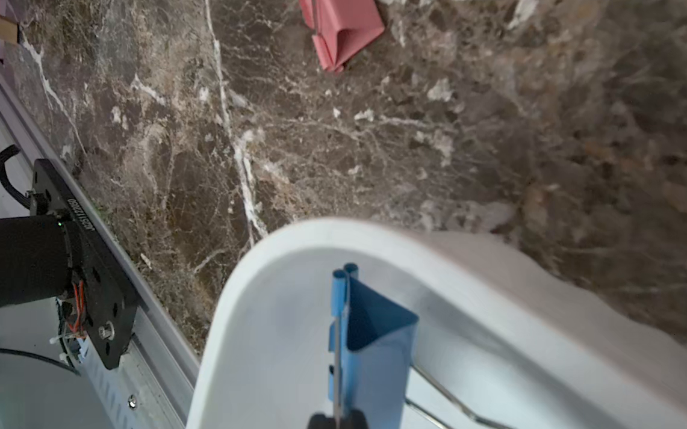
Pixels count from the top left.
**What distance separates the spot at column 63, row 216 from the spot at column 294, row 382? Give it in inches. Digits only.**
11.4

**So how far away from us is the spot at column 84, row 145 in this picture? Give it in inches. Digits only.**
12.5

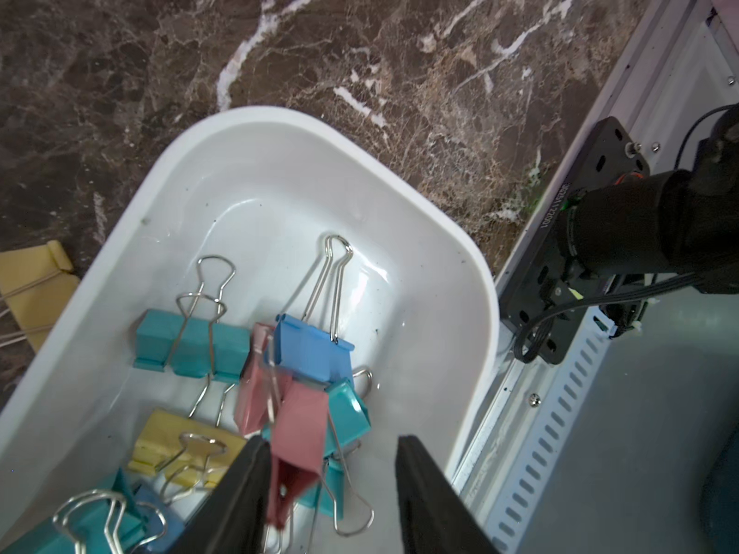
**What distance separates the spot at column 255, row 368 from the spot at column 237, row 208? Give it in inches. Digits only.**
3.2

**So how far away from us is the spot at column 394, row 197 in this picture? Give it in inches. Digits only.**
5.6

